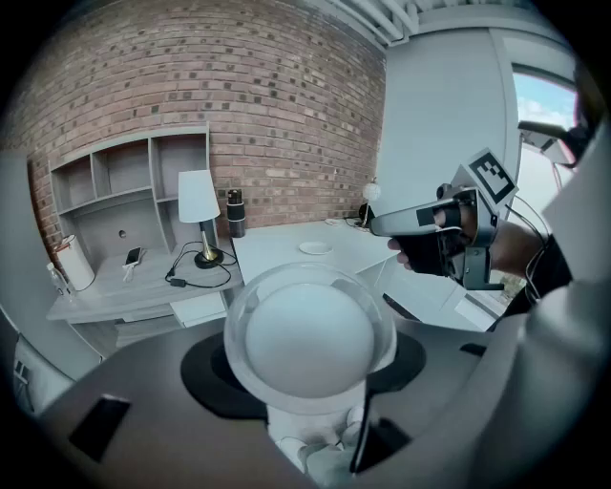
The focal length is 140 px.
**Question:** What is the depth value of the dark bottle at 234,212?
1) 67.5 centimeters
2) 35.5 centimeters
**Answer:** 1) 67.5 centimeters

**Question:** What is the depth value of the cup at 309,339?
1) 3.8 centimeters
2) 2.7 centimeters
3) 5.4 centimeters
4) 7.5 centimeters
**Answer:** 4) 7.5 centimeters

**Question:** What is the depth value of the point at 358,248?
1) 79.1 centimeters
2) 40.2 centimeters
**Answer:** 1) 79.1 centimeters

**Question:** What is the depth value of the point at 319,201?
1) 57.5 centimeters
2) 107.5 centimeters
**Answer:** 2) 107.5 centimeters

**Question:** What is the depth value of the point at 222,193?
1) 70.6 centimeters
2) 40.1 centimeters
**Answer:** 1) 70.6 centimeters

